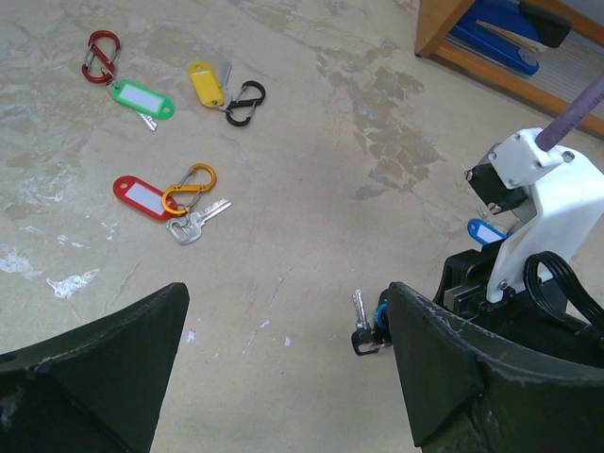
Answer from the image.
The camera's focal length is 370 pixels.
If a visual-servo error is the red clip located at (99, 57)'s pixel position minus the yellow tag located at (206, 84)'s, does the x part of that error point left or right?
left
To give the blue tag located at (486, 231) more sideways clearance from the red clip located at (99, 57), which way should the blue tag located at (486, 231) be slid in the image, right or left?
right
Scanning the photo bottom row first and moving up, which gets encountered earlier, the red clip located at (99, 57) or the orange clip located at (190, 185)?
the orange clip
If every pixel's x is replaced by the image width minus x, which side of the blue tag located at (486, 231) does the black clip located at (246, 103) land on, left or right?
right
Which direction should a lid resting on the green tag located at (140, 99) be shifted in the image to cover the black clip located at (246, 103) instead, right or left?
right
